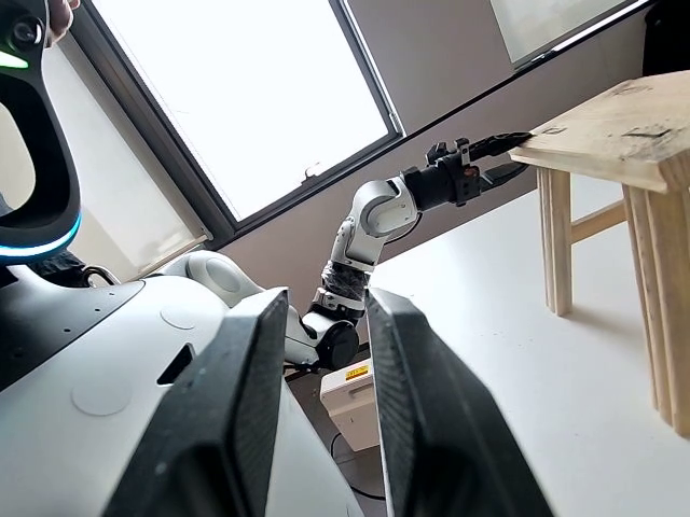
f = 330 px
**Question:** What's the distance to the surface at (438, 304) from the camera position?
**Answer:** 24 inches, roughly.

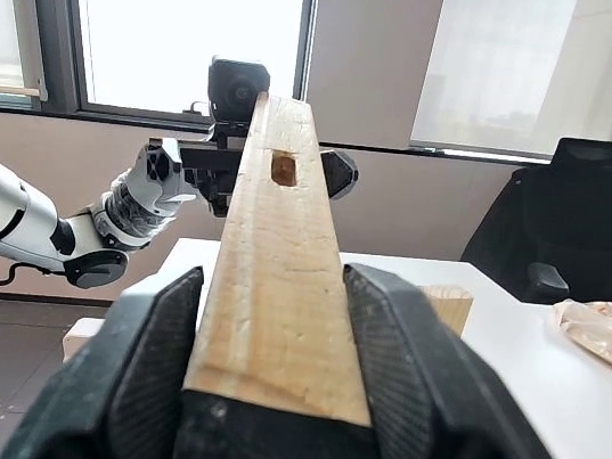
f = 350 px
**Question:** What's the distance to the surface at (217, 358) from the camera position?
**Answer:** 3 inches, roughly.

